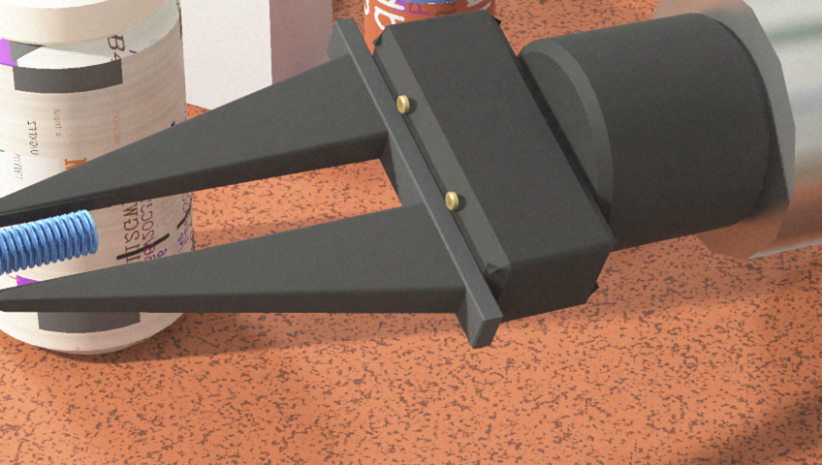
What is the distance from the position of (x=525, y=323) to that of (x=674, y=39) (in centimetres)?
13.2

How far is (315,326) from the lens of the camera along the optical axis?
780mm

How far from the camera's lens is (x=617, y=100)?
2.186 ft

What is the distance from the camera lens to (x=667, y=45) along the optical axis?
682mm

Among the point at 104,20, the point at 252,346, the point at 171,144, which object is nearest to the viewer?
the point at 171,144

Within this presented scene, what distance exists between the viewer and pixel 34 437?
2.406 feet

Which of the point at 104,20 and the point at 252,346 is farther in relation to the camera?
the point at 252,346

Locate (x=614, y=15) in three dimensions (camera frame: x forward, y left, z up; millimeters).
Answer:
(948, -77, 83)

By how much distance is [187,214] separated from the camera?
764mm

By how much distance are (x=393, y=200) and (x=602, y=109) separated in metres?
0.187

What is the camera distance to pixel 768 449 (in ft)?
2.393

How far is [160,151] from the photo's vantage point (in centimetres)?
65.4

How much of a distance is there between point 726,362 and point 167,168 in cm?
20.5

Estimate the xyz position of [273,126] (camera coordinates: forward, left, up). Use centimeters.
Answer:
(66.7, 3.7, 2.8)

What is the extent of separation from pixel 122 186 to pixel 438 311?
3.49 inches

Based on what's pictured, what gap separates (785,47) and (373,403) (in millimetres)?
167

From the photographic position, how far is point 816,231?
0.702 metres

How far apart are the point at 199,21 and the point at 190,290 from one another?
25.6 cm

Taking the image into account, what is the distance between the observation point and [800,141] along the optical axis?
67.7 cm

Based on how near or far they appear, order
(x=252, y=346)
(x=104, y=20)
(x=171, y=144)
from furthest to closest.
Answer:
1. (x=252, y=346)
2. (x=104, y=20)
3. (x=171, y=144)

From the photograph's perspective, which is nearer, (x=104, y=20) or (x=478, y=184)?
(x=478, y=184)

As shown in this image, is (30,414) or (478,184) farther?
(30,414)

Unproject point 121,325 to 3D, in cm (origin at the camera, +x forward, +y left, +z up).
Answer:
(75.7, 8.8, -2.8)
